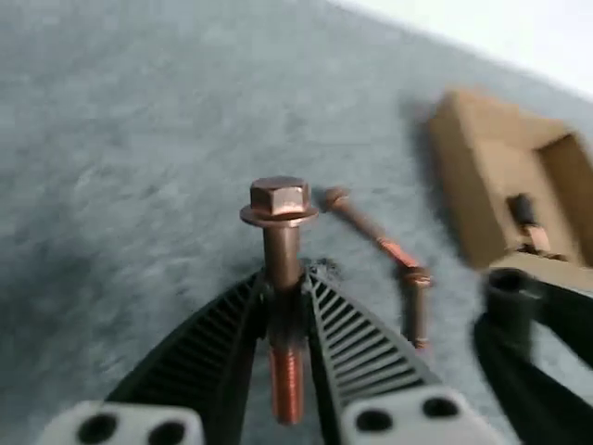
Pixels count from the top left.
Looking through the camera, the bolt at pixel (281,232) is about 10.6 cm away.
A straight line from the surface at (550,255) to the bolt at pixel (281,232) would be 32.0 cm long.
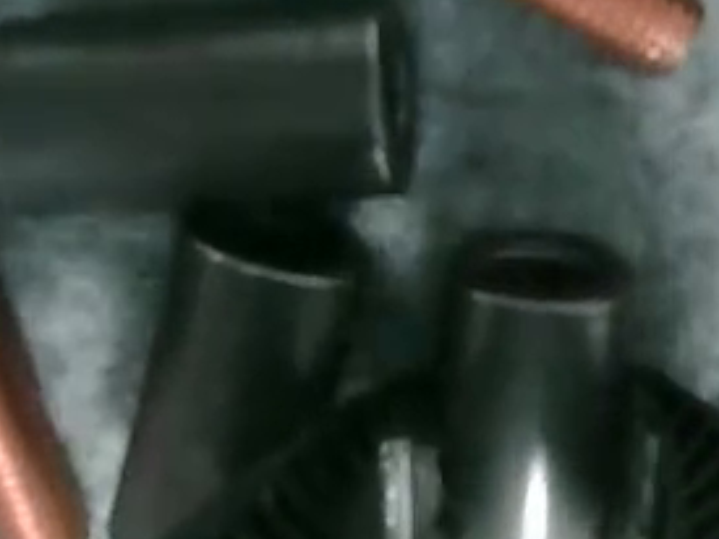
Looking through the camera, the surface at (100,126) is about 9.6 cm away.
A straight line from the surface at (322,197) to the surface at (27,278) would be 3.3 cm long.
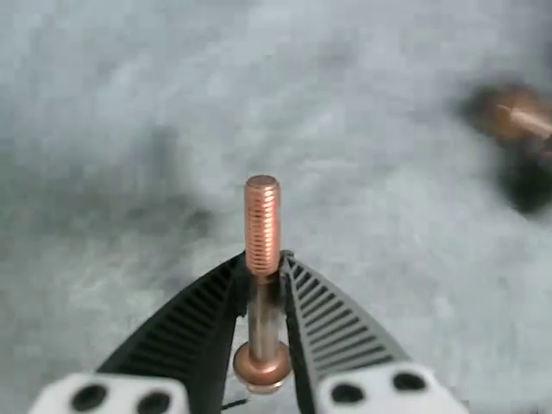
Looking through the camera, the surface at (259,118) is about 14.0 cm away.
A straight line from the surface at (257,294) to the copper bolt at pixel (260,216) would be 2.6 cm long.
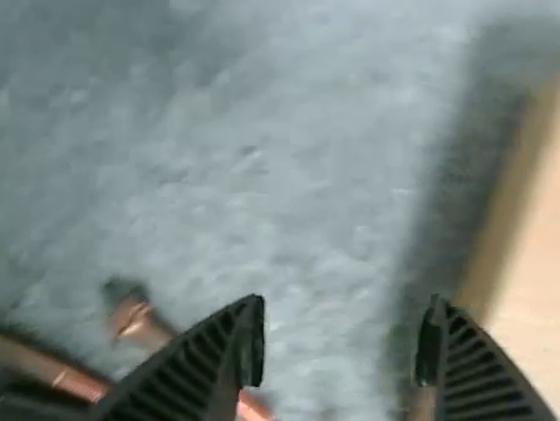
Looking through the camera, the single bolt at pixel (146,324) is about 21.4 cm away.
A straight line from the single bolt at pixel (146,324) to the surface at (183,58) would be 10.2 cm long.
